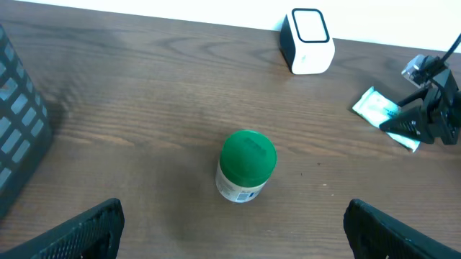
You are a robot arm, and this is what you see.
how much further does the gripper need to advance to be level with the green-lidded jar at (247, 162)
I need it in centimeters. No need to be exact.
About 15 cm along the axis.

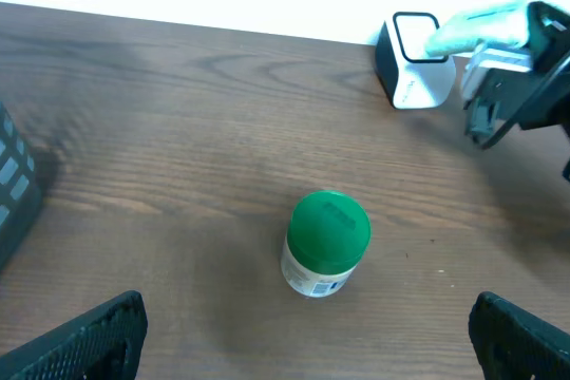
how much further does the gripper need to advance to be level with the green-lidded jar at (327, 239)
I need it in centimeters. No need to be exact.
About 15 cm along the axis.

